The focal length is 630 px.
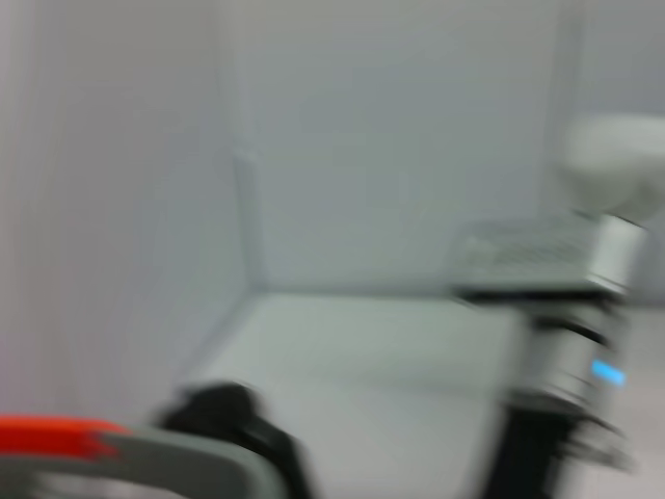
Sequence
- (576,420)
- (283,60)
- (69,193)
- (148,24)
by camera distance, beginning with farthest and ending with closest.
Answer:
(283,60) > (148,24) > (69,193) > (576,420)

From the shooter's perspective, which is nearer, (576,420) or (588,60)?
(576,420)

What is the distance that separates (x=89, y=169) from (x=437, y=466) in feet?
1.317

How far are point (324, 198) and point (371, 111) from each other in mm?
127

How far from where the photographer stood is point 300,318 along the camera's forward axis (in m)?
0.812

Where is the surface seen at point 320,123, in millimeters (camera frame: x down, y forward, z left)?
(-157, 761, 6)

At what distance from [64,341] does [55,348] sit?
1.1cm

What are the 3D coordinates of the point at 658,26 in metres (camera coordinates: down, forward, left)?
(-0.229, 0.642, -0.335)

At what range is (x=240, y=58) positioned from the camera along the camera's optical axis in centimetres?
74.7

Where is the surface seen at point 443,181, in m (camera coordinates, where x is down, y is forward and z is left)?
(-0.087, 0.765, -0.142)

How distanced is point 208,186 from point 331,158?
154mm

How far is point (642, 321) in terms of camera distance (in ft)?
2.398

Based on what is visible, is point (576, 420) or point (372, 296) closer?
point (576, 420)

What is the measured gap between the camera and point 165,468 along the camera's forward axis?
1.192 feet

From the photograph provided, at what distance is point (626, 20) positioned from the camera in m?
0.646

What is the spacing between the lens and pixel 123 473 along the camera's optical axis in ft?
1.236

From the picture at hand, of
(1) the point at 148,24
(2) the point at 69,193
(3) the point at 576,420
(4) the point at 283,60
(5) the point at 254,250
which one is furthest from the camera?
(5) the point at 254,250

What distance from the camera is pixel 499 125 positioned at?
0.720m

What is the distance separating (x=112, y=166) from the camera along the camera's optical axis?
583 millimetres

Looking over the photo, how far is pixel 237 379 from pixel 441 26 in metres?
0.447

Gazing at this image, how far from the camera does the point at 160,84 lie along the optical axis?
64.5 centimetres

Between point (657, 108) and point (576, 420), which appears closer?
point (576, 420)

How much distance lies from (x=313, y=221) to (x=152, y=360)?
0.907 feet
